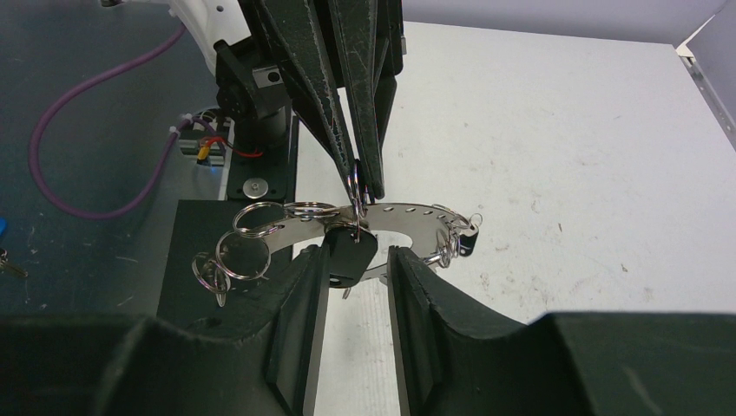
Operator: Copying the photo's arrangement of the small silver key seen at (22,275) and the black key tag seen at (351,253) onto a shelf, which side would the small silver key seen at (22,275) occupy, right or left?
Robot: left
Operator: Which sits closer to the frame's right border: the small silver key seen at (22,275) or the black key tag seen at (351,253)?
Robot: the black key tag
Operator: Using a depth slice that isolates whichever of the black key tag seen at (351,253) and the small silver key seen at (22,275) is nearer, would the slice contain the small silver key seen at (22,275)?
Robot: no
